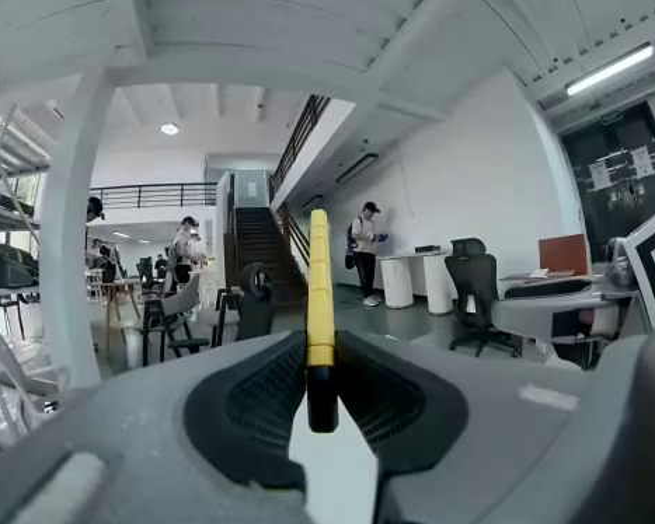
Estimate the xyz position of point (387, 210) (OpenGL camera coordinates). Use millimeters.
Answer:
(1059, 873, -3531)

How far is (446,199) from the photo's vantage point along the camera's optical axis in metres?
2.49

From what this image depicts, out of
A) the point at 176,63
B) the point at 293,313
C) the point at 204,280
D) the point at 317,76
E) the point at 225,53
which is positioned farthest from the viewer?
the point at 293,313

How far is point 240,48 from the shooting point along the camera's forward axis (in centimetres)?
107.8

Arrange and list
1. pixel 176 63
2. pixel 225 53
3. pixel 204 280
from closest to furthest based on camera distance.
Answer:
pixel 176 63
pixel 225 53
pixel 204 280

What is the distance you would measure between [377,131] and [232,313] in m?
3.00

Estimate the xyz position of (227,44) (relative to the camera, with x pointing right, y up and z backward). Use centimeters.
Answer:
(-78.2, 170.2, -102.3)

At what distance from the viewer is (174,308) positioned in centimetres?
124.8

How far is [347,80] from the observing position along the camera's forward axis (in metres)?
1.48

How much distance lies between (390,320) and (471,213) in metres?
1.62

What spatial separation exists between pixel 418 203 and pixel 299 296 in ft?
8.26

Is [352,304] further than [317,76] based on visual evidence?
Yes

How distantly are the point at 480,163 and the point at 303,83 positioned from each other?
2088mm

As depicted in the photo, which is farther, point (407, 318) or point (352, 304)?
point (352, 304)

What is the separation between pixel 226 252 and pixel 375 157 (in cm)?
263.2

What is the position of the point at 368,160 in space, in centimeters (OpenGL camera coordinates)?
(63.9, 153.4, -294.6)

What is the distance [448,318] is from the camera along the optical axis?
7.373 ft

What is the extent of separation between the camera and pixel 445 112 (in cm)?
209.4

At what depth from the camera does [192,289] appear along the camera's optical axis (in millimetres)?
1409

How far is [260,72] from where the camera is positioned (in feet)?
3.94

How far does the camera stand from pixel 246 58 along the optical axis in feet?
3.63

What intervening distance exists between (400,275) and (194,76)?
3210 mm

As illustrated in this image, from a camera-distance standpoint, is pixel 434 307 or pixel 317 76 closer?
pixel 317 76
